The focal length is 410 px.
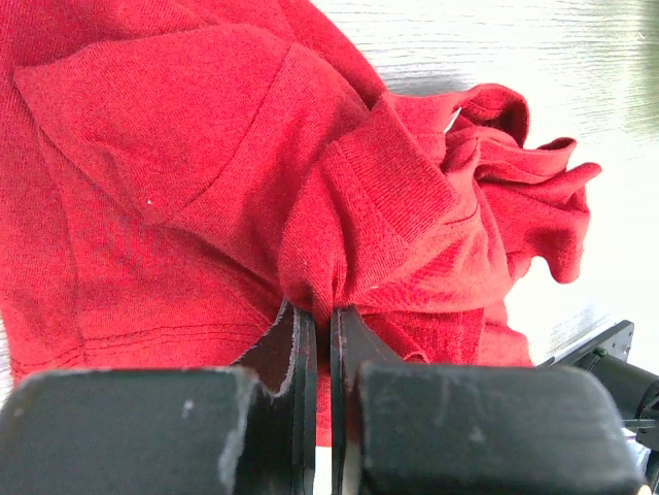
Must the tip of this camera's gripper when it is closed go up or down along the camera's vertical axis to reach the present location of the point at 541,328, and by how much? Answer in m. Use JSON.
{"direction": "down", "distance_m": 0.054}

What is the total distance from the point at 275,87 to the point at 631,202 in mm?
423

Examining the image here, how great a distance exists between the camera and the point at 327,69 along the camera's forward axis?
0.161 m

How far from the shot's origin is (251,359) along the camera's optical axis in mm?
83

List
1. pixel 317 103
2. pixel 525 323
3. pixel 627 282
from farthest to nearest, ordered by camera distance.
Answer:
pixel 627 282
pixel 525 323
pixel 317 103

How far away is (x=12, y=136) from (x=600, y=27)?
1.257 feet

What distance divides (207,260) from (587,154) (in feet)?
1.089

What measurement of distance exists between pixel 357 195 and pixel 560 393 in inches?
3.97

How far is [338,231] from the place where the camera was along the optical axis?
129 millimetres

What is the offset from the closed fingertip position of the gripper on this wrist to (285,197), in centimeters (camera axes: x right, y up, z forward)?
(-1.3, 3.8, 0.2)

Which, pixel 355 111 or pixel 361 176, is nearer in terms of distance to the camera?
pixel 361 176

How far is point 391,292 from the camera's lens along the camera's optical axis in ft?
0.479

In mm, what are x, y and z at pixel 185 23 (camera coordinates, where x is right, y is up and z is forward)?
(-53, 82, 145)

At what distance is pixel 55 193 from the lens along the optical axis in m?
0.152

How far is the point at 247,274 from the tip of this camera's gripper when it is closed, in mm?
40

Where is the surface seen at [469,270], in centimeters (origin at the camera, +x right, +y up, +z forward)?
(5.7, -0.9, 16.5)

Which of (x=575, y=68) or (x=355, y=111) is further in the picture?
(x=575, y=68)

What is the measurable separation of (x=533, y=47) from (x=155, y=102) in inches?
9.96

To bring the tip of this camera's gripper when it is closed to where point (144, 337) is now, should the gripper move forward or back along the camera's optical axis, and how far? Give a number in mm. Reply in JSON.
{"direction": "forward", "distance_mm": 20}

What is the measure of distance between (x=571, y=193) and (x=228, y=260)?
0.695 feet

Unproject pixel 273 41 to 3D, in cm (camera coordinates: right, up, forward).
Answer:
(-2.1, 7.7, 15.0)

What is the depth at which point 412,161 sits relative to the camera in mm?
127

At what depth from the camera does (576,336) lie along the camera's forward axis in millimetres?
418

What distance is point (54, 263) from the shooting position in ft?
0.509

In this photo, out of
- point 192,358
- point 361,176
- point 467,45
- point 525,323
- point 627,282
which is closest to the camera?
point 361,176

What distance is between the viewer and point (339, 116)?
0.511 feet

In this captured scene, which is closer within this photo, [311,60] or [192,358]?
[311,60]
